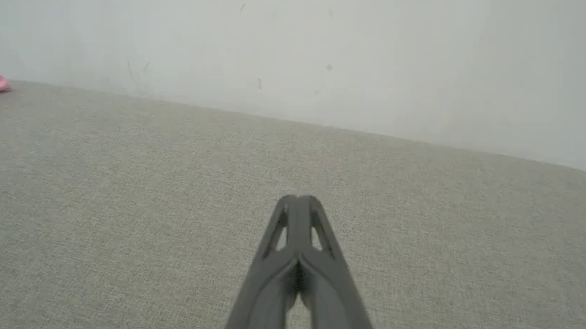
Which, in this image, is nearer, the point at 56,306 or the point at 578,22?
the point at 56,306

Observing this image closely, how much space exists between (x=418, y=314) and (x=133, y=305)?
19.8cm

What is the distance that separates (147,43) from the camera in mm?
648

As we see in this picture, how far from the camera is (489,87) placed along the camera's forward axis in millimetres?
552

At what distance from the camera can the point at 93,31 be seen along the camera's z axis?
0.658 meters

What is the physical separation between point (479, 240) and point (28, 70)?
89.7 centimetres

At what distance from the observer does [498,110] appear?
1.866 ft

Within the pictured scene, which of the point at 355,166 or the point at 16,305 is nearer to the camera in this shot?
the point at 16,305

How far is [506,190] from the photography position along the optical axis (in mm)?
392

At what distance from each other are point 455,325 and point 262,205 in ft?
0.593

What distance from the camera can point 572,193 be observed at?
0.408 meters

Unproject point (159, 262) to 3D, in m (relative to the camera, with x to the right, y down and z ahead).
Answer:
(-0.101, 0.074, 0.269)

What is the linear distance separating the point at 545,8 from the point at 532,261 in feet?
1.246

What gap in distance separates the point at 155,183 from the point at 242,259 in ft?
0.416

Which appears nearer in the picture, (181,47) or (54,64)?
(181,47)

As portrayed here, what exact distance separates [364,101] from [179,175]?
1.226 feet

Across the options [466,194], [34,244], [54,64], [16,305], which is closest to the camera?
[16,305]

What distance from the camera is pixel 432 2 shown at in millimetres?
503

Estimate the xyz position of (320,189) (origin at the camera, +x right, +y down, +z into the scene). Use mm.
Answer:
(27, 25, 351)

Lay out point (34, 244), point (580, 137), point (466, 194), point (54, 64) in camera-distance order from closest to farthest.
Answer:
point (34, 244), point (466, 194), point (580, 137), point (54, 64)

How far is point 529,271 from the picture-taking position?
28.9 cm

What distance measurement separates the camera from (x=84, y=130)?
0.423 metres

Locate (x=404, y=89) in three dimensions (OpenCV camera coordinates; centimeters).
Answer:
(18.6, -12.6, 58.6)
